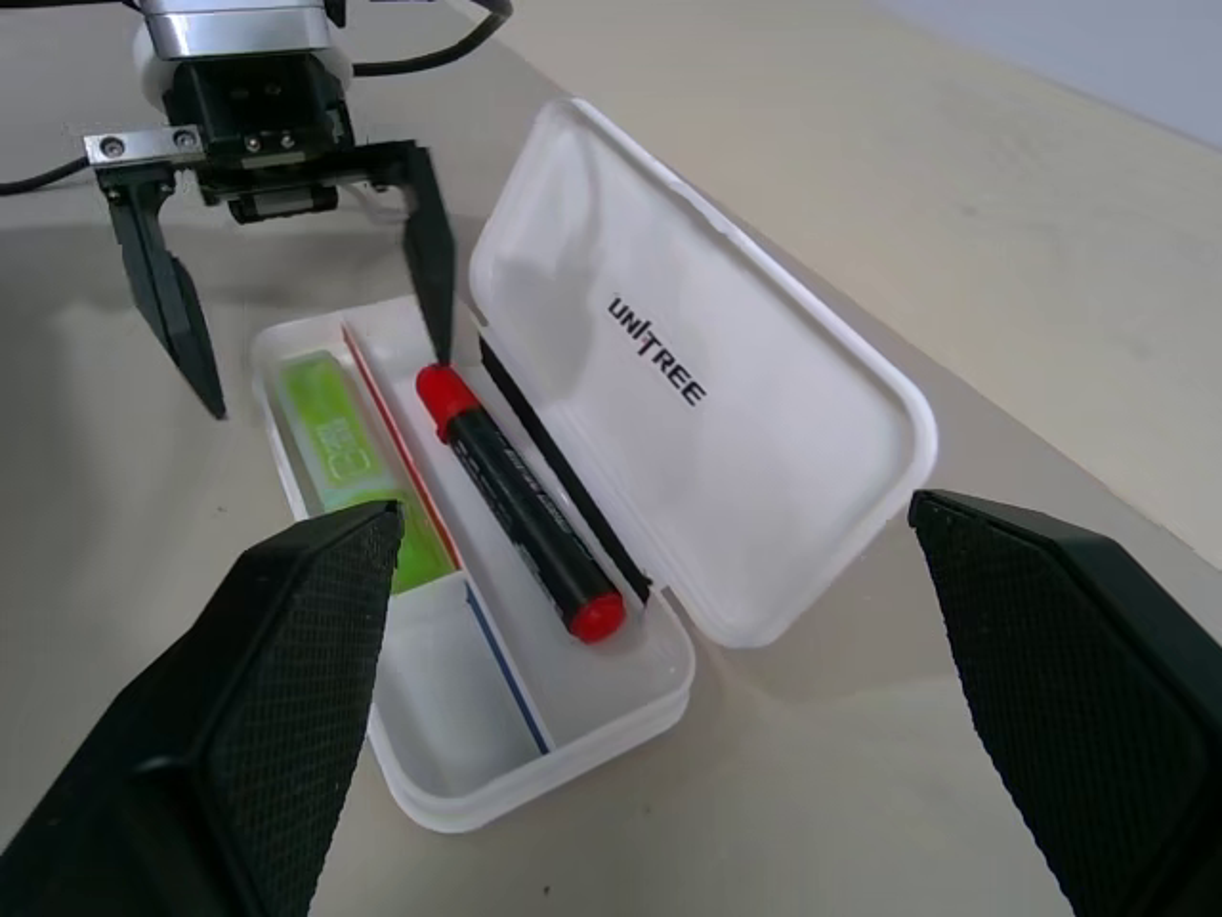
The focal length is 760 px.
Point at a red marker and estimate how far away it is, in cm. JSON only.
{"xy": [587, 602], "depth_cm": 21.5}
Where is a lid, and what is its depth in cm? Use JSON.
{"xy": [745, 440], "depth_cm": 21.1}
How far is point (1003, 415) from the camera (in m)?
0.32
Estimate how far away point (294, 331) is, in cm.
29.8
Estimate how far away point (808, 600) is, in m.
0.19
